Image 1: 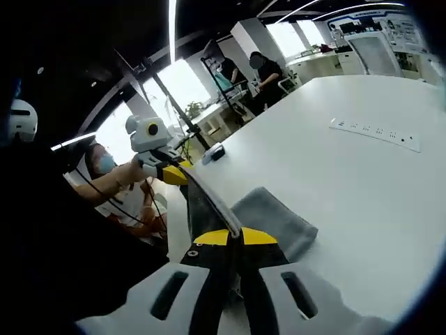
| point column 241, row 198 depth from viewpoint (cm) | 34.2 |
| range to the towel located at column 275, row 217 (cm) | 24.0 |
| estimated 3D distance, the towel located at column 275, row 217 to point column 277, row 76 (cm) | 211.5 |
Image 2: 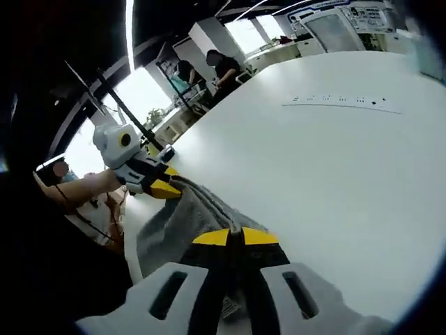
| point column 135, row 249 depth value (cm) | 24.9 |
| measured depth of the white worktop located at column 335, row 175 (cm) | 14.6 |
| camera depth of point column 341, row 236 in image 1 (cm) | 14.9 |
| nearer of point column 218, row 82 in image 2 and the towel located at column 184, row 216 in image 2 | towel located at column 184, row 216 in image 2 |
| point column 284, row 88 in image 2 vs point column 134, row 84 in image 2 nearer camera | point column 284, row 88 in image 2 |
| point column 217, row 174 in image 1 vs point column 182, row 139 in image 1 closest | point column 217, row 174 in image 1 |
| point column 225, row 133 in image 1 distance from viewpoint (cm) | 322.4 |
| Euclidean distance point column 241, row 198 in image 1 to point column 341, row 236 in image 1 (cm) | 23.7 |
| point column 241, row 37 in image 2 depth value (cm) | 361.2 |
